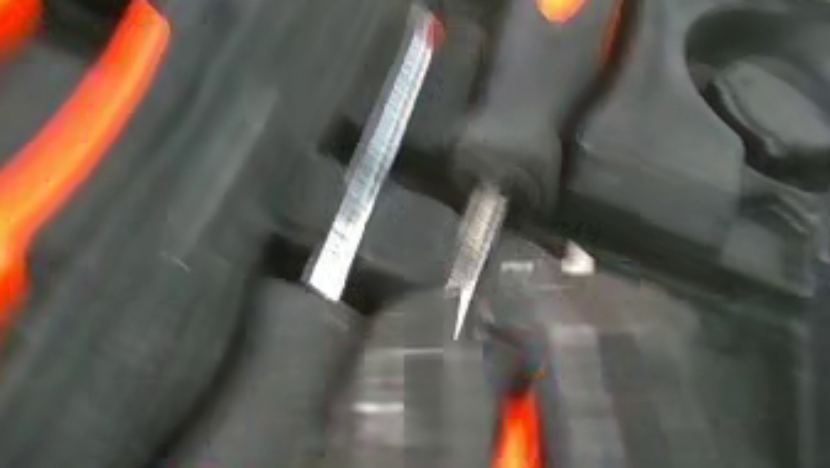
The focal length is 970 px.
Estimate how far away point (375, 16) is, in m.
0.21
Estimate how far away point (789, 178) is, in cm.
21.9
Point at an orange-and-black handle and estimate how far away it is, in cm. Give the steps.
Position in the image: (560, 20)
Edges: (494, 46), (594, 82)
Apparent size = √((594 − 494)² + (82 − 46)²) = 106 px
Actual size ≈ 2.3 cm
Distance from the camera = focal length × actual size / apparent size = 970 × 2.3 / 106 = 21.0 cm
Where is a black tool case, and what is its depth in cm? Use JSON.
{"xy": [762, 168], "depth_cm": 22.1}
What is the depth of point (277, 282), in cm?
16.5
